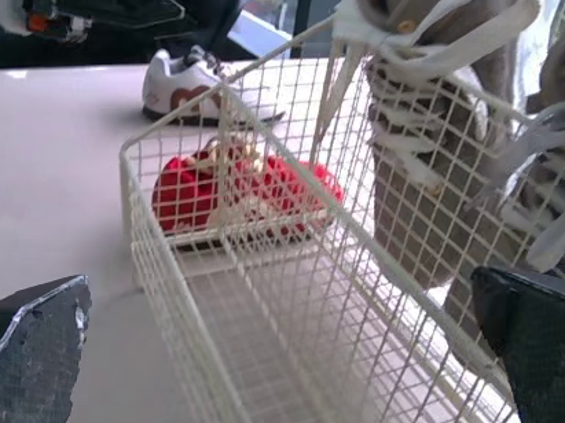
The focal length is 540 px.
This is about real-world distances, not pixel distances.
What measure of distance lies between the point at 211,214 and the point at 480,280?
305 millimetres

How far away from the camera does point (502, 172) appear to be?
213 millimetres

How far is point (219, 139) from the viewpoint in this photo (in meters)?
0.34

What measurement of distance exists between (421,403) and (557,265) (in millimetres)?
151

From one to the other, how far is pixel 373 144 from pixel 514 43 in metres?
0.09

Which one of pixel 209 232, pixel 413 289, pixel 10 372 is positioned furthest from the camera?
pixel 209 232

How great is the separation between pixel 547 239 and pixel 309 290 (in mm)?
209

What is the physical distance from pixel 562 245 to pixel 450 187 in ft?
0.29

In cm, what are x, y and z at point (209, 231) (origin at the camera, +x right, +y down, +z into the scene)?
(-5.5, 1.6, 40.1)

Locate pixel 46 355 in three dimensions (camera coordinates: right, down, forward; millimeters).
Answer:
(-36, 22, 79)

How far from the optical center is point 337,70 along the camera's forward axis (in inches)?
13.03

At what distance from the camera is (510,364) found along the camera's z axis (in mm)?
94

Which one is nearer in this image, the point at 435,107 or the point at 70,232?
the point at 435,107

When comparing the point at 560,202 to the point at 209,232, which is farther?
the point at 209,232

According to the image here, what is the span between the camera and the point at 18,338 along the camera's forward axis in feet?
0.23

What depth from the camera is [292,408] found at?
30.9cm

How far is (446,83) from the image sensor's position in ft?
0.88

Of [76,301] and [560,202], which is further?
[560,202]

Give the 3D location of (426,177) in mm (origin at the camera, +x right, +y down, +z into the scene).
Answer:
(76, -17, 292)

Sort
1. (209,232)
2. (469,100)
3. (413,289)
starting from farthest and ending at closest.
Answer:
(209,232) > (469,100) > (413,289)

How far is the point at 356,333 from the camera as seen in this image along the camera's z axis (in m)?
0.36

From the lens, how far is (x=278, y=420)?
0.30m

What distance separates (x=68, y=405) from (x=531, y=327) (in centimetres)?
7.6
